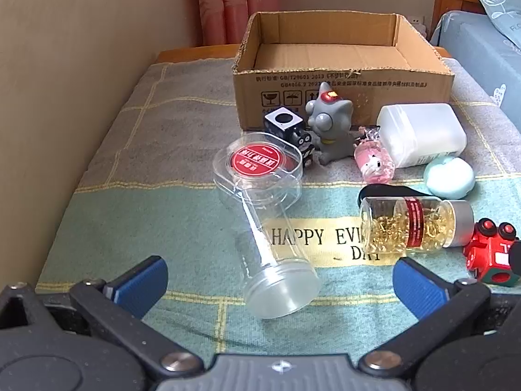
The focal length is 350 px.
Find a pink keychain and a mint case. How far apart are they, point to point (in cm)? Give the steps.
Pink keychain: at (372, 158), depth ≈ 32.1 cm
Mint case: at (449, 177), depth ≈ 30.8 cm
Difference in the image plane ≈ 7.8 cm
Depth difference = 32.1 − 30.8 = 1.3 cm
Distance = √(difference in the image plane² + depth difference²) = √(7.8² + 1.3²) = 7.9 cm
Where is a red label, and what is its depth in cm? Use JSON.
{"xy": [257, 168], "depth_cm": 29.9}
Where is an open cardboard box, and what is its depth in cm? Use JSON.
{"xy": [342, 83], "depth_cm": 35.6}
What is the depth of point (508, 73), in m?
0.805
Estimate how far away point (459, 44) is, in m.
1.090
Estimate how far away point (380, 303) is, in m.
0.241
